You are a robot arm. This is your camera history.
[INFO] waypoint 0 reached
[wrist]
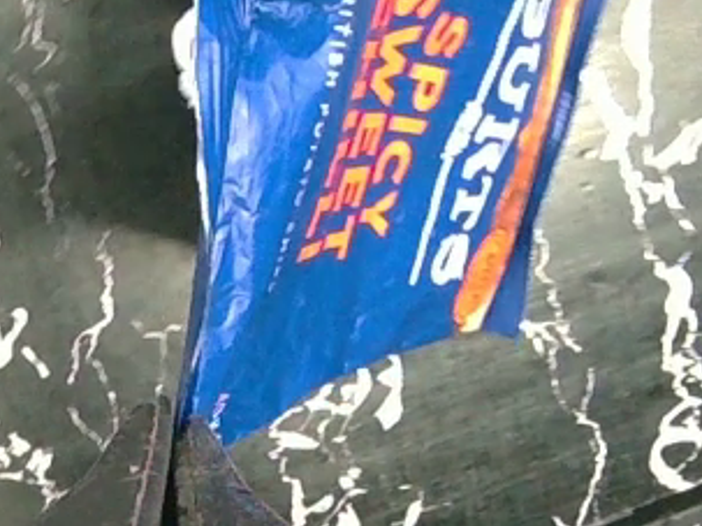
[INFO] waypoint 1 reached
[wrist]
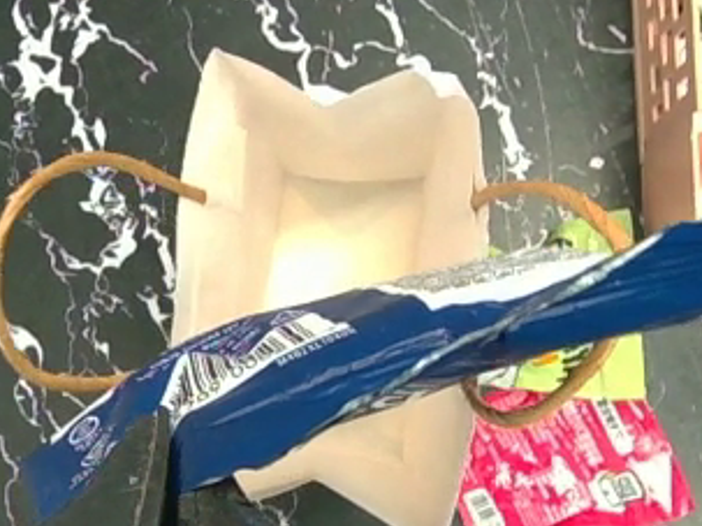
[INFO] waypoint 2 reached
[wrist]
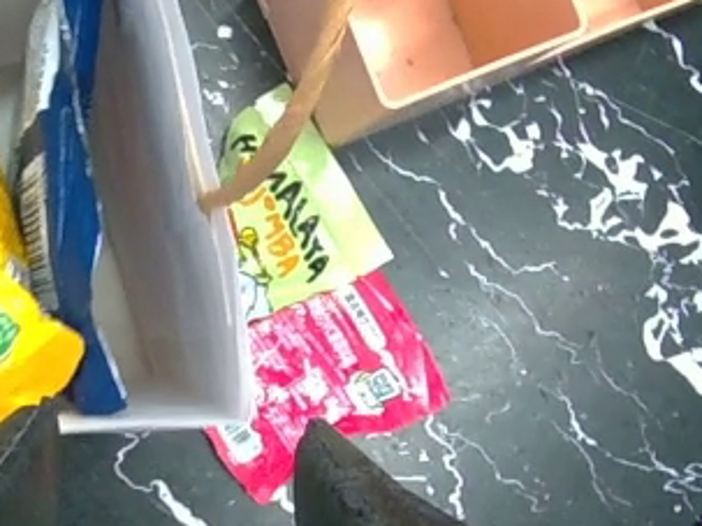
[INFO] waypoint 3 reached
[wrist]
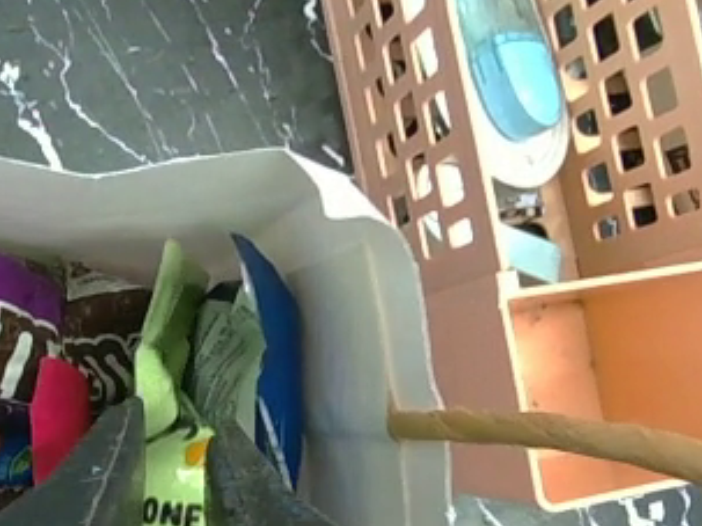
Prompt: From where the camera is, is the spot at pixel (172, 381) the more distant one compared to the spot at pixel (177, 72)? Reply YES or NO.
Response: NO

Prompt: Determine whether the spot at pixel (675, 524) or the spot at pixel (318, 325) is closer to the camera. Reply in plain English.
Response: The spot at pixel (318, 325) is in front.

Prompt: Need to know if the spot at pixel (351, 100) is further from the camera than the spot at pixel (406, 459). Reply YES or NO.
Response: YES

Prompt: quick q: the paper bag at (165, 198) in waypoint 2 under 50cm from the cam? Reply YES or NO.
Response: YES

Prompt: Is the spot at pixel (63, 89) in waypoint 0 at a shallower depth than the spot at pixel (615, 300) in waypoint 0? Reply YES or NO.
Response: YES

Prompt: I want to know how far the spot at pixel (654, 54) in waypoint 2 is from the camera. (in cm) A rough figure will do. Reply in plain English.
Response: Roughly 47cm from the viewpoint.

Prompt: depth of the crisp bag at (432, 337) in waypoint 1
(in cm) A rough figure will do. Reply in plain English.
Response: 12cm or so.

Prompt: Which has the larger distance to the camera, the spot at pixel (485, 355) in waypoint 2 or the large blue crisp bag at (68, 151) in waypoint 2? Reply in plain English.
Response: That's the spot at pixel (485, 355) in waypoint 2.

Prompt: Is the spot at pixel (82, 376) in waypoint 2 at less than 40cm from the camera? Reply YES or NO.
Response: YES

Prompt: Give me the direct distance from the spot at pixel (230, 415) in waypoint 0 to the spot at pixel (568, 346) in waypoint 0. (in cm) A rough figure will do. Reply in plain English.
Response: Estimated: 20cm.

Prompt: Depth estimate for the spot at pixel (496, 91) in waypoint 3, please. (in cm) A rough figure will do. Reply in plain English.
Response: Approximately 33cm.

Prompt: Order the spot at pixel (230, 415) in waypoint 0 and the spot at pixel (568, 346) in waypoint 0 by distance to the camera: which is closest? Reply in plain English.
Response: Closer: the spot at pixel (230, 415) in waypoint 0

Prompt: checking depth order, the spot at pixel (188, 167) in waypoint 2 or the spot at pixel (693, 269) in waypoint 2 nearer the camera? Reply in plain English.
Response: Going with the spot at pixel (188, 167) in waypoint 2.

